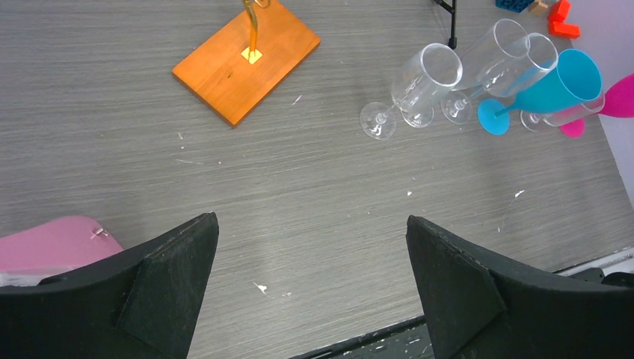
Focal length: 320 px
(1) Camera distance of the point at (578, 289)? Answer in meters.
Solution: 0.061 m
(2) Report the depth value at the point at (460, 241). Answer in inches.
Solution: 4.1 in
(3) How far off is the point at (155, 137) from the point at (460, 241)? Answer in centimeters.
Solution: 45.3 cm
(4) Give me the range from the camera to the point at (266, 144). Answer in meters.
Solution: 0.495 m
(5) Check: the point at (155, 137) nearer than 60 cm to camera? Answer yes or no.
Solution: Yes
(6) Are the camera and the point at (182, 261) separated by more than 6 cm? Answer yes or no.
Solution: Yes
